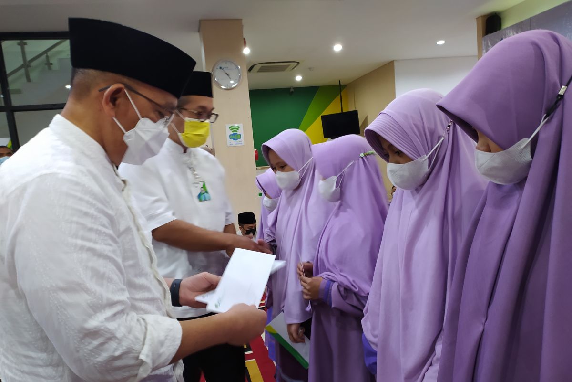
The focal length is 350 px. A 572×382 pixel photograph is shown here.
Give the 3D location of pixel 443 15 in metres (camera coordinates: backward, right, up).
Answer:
(-5.18, 2.33, 2.60)

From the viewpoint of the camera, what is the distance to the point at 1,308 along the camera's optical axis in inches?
28.9

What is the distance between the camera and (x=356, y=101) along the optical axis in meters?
9.55

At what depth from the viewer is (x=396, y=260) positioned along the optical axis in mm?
1326

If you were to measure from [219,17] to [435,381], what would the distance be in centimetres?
454

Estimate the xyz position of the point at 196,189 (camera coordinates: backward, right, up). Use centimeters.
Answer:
(-162, -41, 1)

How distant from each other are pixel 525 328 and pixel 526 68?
65 cm

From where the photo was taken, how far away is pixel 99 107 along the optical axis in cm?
84

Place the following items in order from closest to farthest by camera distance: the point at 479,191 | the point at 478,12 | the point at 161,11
the point at 479,191
the point at 161,11
the point at 478,12

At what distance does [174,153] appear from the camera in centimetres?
161

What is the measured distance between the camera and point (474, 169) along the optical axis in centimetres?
118

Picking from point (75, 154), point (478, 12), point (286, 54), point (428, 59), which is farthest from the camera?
point (428, 59)

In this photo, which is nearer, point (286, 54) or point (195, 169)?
point (195, 169)

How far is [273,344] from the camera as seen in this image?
7.34ft

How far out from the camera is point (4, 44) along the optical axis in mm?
4520

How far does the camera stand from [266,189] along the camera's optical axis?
2.71 metres

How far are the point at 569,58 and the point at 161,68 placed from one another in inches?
41.1

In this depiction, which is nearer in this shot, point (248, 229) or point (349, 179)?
point (349, 179)

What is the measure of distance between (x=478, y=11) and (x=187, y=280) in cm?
587

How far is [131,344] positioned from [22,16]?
481 centimetres

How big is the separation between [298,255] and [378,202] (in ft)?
1.67

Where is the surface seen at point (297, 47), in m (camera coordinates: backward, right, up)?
(-6.03, 0.20, 2.48)

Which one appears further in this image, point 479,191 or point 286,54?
point 286,54
